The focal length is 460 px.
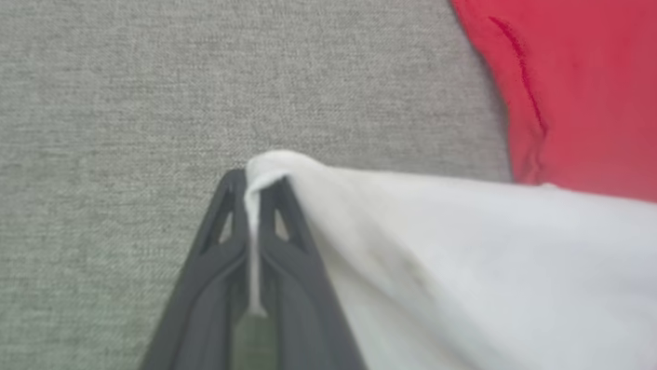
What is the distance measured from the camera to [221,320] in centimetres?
6.6

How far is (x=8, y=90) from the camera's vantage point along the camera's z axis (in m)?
0.121

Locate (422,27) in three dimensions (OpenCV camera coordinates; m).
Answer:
(0.034, -0.057, 0.164)

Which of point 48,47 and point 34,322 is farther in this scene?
point 48,47

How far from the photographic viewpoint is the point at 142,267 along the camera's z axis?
0.110 meters

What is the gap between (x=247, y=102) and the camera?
0.446 feet

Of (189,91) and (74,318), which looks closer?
(74,318)

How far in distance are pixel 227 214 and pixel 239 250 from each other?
1.7 cm

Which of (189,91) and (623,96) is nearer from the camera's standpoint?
(189,91)

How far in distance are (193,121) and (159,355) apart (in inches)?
3.29

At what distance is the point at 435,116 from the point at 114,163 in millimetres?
98

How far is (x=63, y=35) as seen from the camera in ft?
0.439

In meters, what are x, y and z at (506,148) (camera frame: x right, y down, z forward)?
(0.055, -0.012, 0.147)

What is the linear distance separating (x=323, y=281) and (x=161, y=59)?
99 mm

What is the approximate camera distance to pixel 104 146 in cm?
12.0

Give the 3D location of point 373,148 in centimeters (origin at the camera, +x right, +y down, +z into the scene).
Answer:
(1.3, -1.1, 13.8)

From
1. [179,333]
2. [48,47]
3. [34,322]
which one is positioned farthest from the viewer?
[48,47]

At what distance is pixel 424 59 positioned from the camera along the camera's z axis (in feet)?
0.515

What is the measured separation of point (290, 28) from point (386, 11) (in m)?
0.037

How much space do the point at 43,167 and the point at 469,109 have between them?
12.9cm

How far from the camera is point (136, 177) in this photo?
0.390 feet

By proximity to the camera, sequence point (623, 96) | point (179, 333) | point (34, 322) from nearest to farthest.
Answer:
point (179, 333) < point (34, 322) < point (623, 96)

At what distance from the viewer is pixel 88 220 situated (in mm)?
112
